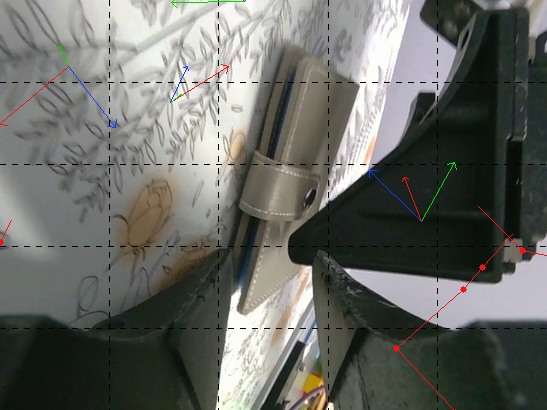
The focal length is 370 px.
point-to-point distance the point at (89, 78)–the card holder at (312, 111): 8.9 cm.
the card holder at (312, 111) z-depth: 14.0 cm.
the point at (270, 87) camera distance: 13.5 cm.
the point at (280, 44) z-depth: 13.0 cm.
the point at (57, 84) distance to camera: 6.2 cm.
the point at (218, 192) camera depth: 12.7 cm.
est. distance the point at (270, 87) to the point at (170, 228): 6.4 cm.
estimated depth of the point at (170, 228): 10.8 cm.
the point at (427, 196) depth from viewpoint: 14.2 cm.
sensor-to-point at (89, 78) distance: 6.7 cm.
